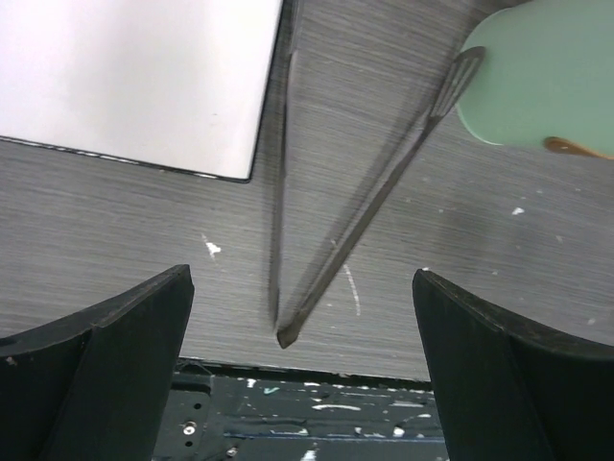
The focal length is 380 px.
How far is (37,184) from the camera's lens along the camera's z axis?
25.1 cm

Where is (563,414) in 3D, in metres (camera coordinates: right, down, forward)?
(0.044, 0.031, 0.064)

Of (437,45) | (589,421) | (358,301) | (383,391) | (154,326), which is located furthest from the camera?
(383,391)

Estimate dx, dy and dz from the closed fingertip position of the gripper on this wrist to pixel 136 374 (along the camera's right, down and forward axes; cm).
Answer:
(-4.4, 2.1, -4.9)

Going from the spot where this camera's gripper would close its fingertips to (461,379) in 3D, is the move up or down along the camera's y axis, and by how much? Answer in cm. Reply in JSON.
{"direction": "down", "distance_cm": 2.4}

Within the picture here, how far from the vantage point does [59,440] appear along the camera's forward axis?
0.073 metres

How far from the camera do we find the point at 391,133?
0.985 feet

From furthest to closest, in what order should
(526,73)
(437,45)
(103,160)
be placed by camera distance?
(437,45), (103,160), (526,73)

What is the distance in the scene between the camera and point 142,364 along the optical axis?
0.104 meters

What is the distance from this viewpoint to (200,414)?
0.327 m

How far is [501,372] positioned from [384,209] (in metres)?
0.242

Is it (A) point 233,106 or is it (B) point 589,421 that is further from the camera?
(A) point 233,106

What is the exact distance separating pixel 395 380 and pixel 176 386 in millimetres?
212

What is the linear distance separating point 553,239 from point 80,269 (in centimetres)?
42.5

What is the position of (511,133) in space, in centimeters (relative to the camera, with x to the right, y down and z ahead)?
(14.9, -7.2, 27.2)

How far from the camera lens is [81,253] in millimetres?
270

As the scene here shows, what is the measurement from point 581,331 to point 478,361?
0.434m

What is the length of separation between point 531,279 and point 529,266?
0.056 ft

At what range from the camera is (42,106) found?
225mm

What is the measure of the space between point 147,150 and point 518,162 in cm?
31.0

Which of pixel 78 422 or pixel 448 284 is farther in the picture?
pixel 448 284

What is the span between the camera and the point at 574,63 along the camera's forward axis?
19.9 centimetres

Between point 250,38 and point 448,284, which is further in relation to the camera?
point 250,38

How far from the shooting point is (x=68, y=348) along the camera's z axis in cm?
7.2

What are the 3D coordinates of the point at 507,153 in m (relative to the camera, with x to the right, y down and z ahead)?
(0.177, -0.070, 0.331)

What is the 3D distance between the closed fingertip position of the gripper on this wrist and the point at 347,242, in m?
0.174

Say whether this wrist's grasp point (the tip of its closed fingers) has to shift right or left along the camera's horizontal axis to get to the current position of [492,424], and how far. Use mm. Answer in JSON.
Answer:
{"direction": "right", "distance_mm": 45}
